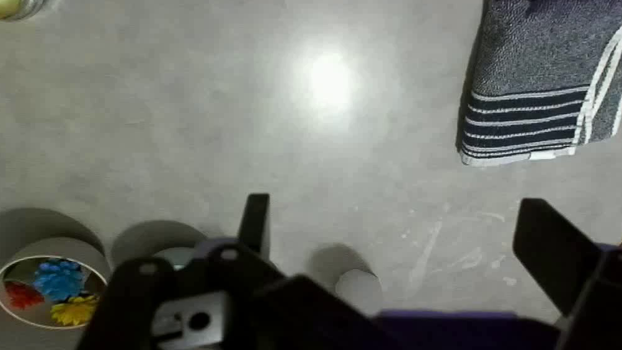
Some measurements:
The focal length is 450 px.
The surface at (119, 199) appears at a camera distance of six hundred sixty-six millimetres.
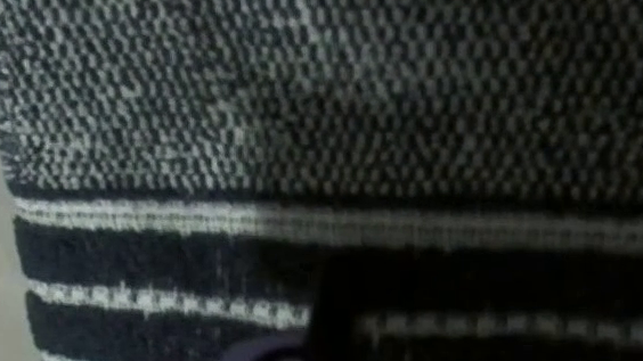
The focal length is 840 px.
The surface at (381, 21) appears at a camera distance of one hundred fifty-six millimetres.
